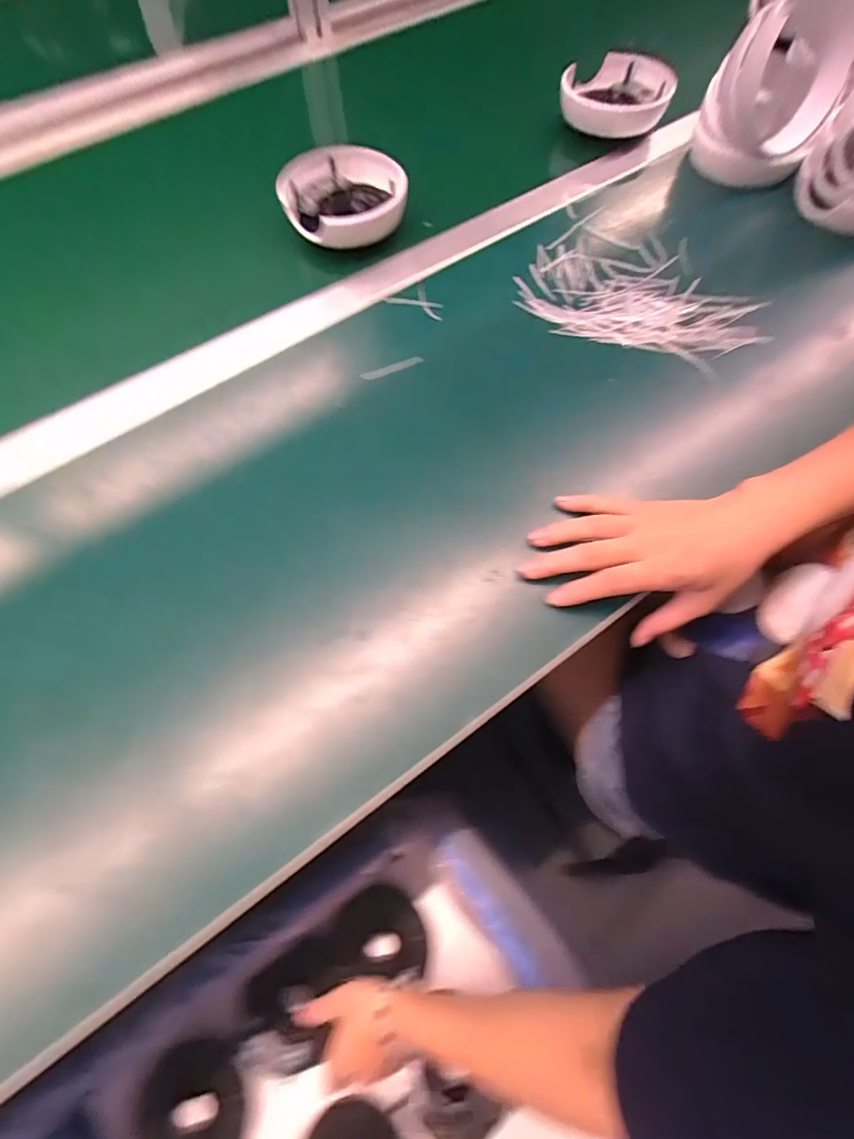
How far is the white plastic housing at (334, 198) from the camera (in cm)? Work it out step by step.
Opposite edges: (275, 190), (408, 190)
Actual size: about 12.9 cm
Size in the image = 408 - 275 = 133 px
Focal length: about 480 px
Distance from the camera = focal length * actual size / size in the image = 480 * 12.9 / 133 = 46.6 cm
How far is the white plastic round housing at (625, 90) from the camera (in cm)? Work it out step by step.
Opposite edges: (559, 93), (675, 92)
Actual size: about 13.5 cm
Size in the image = sqrt((675 - 559)^2 + (93 - 92)^2) = 116 px
Distance from the camera = focal length * actual size / size in the image = 480 * 13.5 / 116 = 55.9 cm
